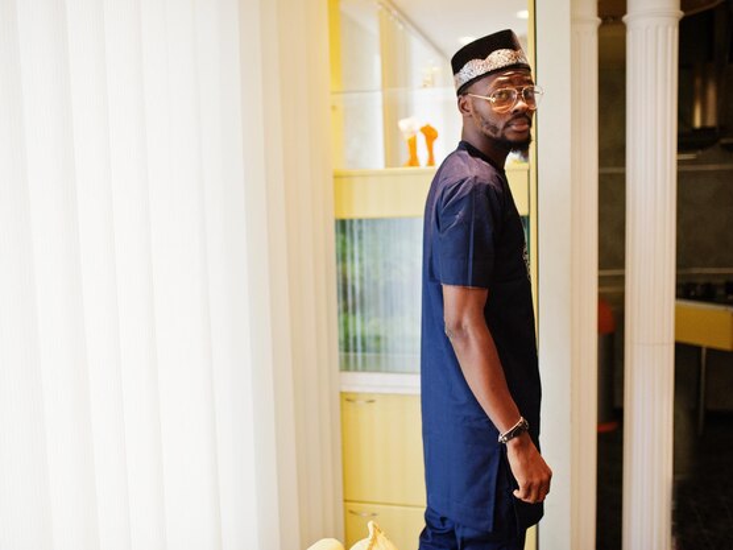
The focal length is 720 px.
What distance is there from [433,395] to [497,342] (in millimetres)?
201

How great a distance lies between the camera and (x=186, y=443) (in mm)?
1532

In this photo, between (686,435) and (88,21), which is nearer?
(88,21)

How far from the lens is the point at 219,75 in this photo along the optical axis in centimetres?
165

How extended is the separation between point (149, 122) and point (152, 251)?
0.26 meters

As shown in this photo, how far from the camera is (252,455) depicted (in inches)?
71.7

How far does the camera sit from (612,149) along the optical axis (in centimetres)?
448

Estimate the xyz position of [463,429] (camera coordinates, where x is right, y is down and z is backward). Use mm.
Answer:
(210, 335, -1564)

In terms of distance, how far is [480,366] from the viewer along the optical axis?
1.47m

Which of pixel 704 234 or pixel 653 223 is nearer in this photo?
pixel 653 223

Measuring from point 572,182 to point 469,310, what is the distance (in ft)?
2.93

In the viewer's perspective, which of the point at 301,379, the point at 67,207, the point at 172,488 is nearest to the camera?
the point at 67,207

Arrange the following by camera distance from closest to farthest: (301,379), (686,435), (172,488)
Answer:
(172,488)
(301,379)
(686,435)

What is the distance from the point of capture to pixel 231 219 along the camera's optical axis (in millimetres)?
1718

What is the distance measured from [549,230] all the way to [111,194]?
1305 millimetres

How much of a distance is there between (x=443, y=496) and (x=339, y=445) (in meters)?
0.76

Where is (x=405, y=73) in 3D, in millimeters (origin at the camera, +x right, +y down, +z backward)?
(133, -690, -2461)

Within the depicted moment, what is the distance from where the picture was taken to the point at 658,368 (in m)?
2.26

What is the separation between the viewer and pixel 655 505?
233cm

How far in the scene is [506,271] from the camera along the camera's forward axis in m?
1.56

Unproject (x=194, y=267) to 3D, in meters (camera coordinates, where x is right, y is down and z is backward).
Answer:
(-0.37, -0.02, -1.53)

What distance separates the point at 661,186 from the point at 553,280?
0.45 m

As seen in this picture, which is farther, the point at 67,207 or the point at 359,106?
the point at 359,106
